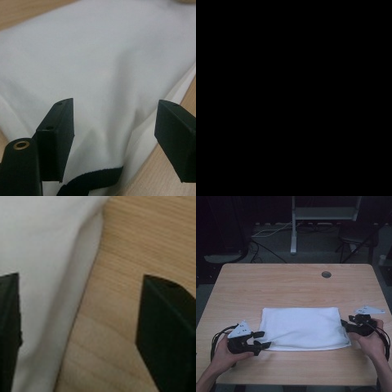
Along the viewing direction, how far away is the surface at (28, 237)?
Its depth is about 16.2 centimetres.

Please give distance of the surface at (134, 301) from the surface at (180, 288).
My estimate is 5.8 centimetres.

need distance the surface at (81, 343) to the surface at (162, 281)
The distance is about 5.4 centimetres.

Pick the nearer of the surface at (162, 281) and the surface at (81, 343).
The surface at (162, 281) is closest.

